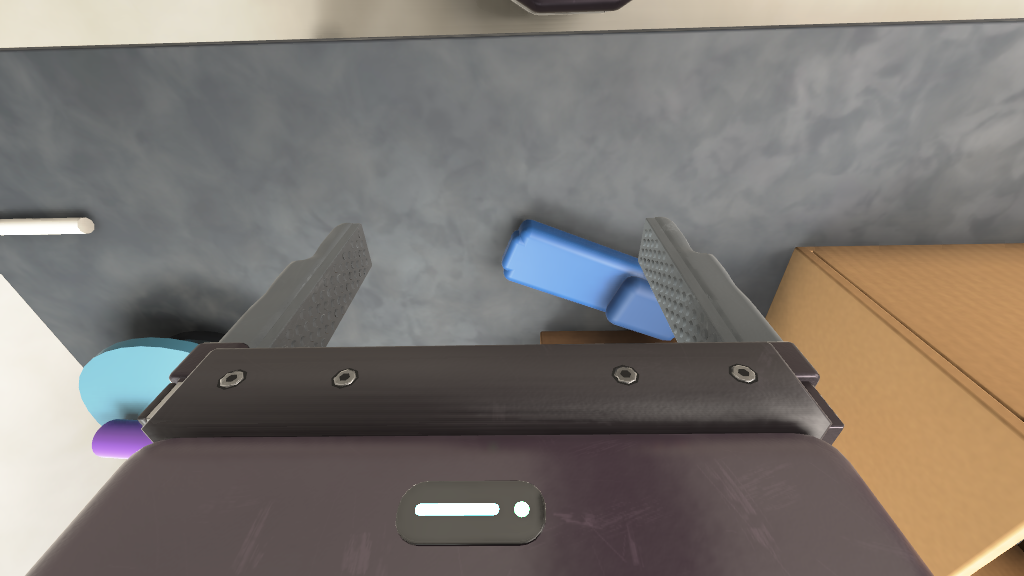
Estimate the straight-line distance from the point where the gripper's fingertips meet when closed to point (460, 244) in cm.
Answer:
20.3

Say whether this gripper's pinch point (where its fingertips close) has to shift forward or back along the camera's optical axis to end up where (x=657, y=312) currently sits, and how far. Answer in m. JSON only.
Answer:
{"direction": "forward", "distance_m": 0.175}

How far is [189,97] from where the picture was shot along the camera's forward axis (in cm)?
29.4

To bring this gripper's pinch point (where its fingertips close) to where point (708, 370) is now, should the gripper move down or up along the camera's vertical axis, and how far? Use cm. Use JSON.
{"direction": "down", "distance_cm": 3.3}

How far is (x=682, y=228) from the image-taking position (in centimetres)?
34.8

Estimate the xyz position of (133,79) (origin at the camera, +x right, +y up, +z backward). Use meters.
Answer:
(-0.273, 0.150, -0.288)

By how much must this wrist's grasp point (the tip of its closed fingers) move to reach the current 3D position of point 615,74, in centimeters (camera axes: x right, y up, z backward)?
(7.7, 13.2, -12.0)

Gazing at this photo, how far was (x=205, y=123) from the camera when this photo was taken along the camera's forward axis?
11.99 inches

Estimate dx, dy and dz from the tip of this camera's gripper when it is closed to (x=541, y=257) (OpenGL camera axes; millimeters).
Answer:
(28, 7, -172)

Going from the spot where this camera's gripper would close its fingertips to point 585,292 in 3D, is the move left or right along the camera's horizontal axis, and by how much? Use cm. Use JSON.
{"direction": "right", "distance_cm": 6.9}

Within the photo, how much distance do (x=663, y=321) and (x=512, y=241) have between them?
0.480 feet

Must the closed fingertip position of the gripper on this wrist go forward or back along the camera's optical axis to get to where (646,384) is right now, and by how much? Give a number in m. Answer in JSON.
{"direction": "back", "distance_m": 0.093}

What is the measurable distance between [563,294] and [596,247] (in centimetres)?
5.0

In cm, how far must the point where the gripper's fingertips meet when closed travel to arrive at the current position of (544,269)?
18.1

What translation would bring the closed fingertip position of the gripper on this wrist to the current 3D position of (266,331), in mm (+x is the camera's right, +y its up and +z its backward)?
(-60, -30, 59)

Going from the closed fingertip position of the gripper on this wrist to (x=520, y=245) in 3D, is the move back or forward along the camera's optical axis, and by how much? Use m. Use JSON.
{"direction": "forward", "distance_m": 0.166}

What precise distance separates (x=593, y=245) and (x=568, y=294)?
0.158 feet

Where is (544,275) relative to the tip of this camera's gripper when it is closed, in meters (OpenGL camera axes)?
(0.032, -0.008, -0.182)

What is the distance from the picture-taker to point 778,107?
293 mm

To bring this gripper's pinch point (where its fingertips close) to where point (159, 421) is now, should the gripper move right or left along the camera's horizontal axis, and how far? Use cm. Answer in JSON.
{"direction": "left", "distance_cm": 5.4}
